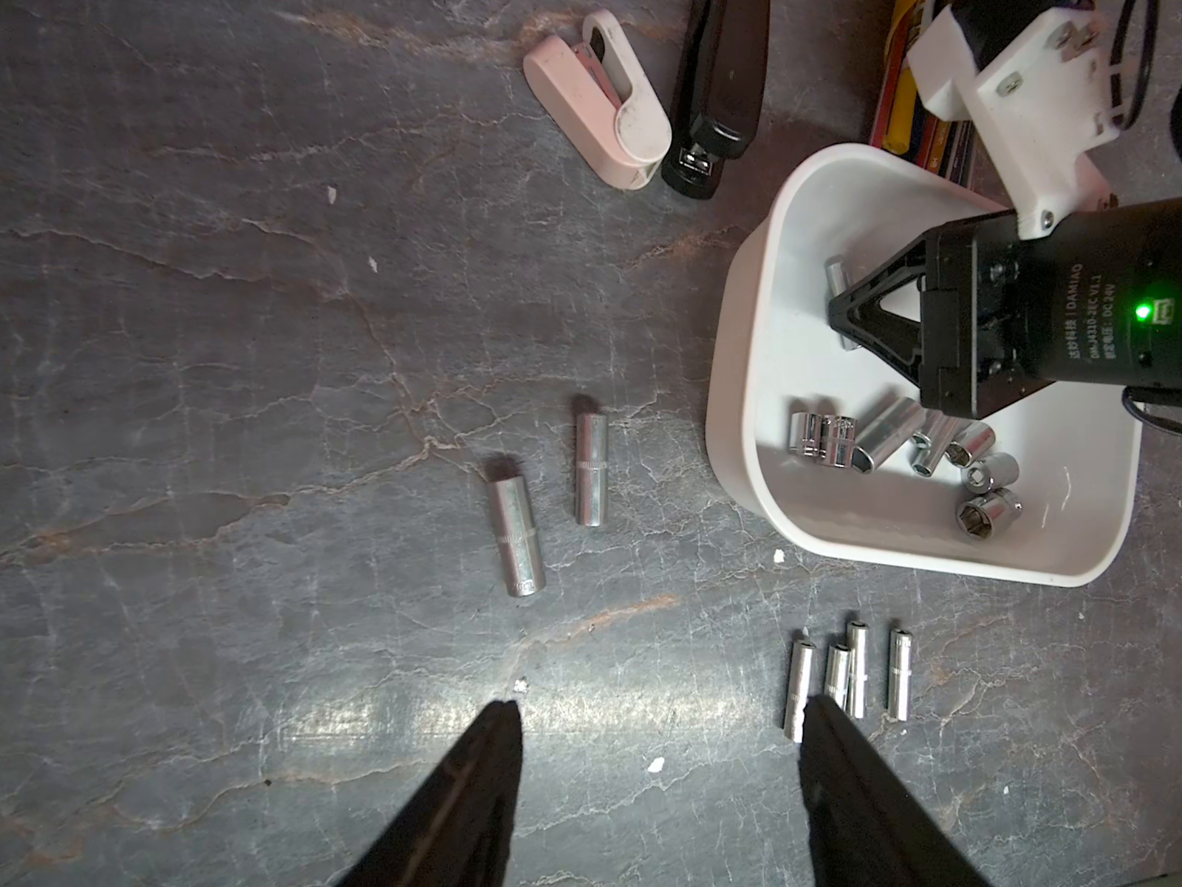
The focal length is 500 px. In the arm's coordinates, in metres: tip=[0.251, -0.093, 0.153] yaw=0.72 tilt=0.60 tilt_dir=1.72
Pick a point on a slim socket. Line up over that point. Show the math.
Slim socket: at (509, 497)
Spot straight below the gripper: (551, 563)
Gap right in the image ≈ -0.020 m
Gap up in the image ≈ 0.031 m
Image right, in the arm's axes = (cos(yaw), sin(yaw)) = (cos(0.72), sin(0.72)) = (0.752, 0.659)
Image up, in the arm's axes = (-sin(yaw), cos(yaw)) = (-0.659, 0.752)
Move = gap right × image right + gap up × image up = -0.020 × (0.752, 0.659) + 0.031 × (-0.659, 0.752) = (-0.035, 0.010) m
Target = tip + move = (0.251, -0.093) + (-0.035, 0.010) = (0.216, -0.083) m
Distance to move = √((-0.035)² + 0.010²) = 0.036 m
Lined up already (within 0.02 m)? 0.036 ≥ 0.02, so no
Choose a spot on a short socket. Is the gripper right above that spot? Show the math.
Short socket: at (982, 515)
Spot straight below the gripper: (551, 563)
Gap right in the image ≈ 0.259 m
Gap up in the image ≈ 0.011 m
Image right, in the arm's axes = (cos(yaw), sin(yaw)) = (cos(0.72), sin(0.72)) = (0.752, 0.659)
Image up, in the arm's axes = (-sin(yaw), cos(yaw)) = (-0.659, 0.752)
Move = gap right × image right + gap up × image up = 0.259 × (0.752, 0.659) + 0.011 × (-0.659, 0.752) = (0.188, 0.179) m
Target = tip + move = (0.251, -0.093) + (0.188, 0.179) = (0.439, 0.086) m
Distance to move = √(0.188² + 0.179²) = 0.260 m
Lined up (within 0.02 m)? 0.260 ≥ 0.02, so no
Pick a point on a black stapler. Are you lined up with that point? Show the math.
Black stapler: at (716, 109)
Spot straight below the gripper: (551, 563)
Gap right in the image ≈ 0.062 m
Gap up in the image ≈ 0.186 m
Image right, in the arm's axes = (cos(yaw), sin(yaw)) = (cos(0.72), sin(0.72)) = (0.752, 0.659)
Image up, in the arm's axes = (-sin(yaw), cos(yaw)) = (-0.659, 0.752)
Move = gap right × image right + gap up × image up = 0.062 × (0.752, 0.659) + 0.186 × (-0.659, 0.752) = (-0.076, 0.181) m
Target = tip + move = (0.251, -0.093) + (-0.076, 0.181) = (0.175, 0.088) m
Distance to move = √((-0.076)² + 0.181²) = 0.196 m
Lined up (within 0.02 m)? 0.196 ≥ 0.02, so no
